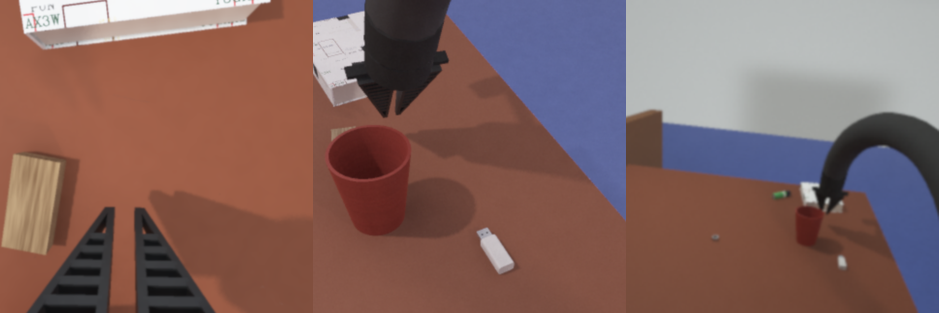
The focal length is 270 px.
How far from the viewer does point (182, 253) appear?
0.586 ft

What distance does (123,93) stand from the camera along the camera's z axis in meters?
0.17

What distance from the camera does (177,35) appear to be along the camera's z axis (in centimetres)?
16.4

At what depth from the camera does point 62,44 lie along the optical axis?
0.16m

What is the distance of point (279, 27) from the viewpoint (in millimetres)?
169

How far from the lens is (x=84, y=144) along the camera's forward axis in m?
0.17

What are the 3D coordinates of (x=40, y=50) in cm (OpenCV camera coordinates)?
(-7.2, -6.5, 15.8)

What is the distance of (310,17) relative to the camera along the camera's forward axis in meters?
0.17

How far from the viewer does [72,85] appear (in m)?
0.16

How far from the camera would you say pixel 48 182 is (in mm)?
152
